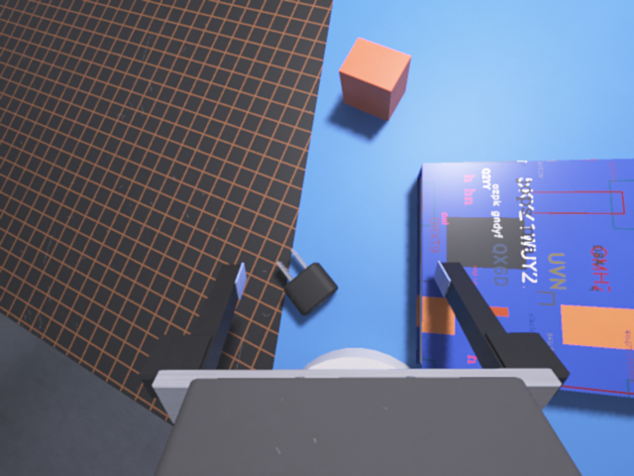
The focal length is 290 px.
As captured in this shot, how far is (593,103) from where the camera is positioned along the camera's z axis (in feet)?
0.599

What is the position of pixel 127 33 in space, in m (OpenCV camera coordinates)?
(-0.173, -0.187, 0.267)

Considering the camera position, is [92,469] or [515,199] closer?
[515,199]

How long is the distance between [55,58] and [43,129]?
7.3 cm

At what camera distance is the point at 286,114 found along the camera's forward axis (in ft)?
0.735

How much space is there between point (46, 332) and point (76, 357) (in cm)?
3.7

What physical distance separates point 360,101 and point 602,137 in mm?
150

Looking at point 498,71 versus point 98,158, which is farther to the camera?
point 98,158

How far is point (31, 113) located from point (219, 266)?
24.7 cm

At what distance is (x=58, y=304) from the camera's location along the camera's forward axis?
0.779 feet

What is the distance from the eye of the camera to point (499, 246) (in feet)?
0.525

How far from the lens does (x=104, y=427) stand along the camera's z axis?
916 mm

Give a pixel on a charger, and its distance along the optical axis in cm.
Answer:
[308,286], 18.2 cm

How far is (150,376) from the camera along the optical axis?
0.100 meters

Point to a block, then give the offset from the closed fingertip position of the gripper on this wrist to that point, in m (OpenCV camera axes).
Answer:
(374, 78), offset (0.023, -0.113, 0.019)

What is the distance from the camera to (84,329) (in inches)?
9.04

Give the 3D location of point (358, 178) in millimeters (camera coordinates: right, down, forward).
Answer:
(29, -41, 204)

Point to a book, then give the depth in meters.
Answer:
(533, 261), 0.156 meters

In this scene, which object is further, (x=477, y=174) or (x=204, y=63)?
(x=204, y=63)

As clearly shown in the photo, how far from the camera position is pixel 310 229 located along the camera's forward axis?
20.5 centimetres
